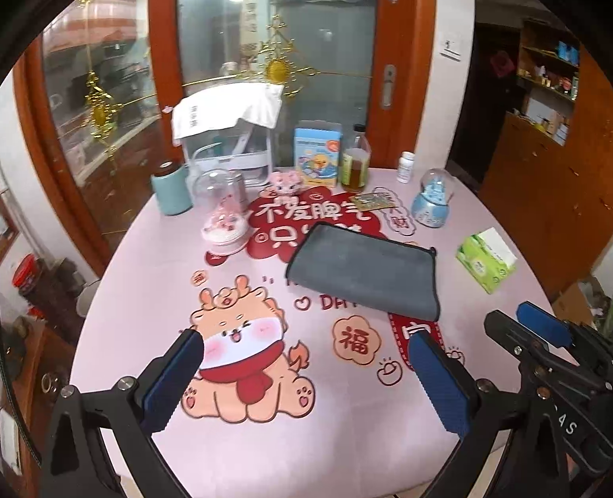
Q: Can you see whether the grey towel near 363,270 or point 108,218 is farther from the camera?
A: Point 108,218
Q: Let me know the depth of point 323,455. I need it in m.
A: 0.246 m
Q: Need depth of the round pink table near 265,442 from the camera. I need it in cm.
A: 25.7 cm
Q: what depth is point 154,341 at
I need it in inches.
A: 13.9 in
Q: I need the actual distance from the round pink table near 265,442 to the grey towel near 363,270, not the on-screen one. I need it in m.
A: 0.355 m
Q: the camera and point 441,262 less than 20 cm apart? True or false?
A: False
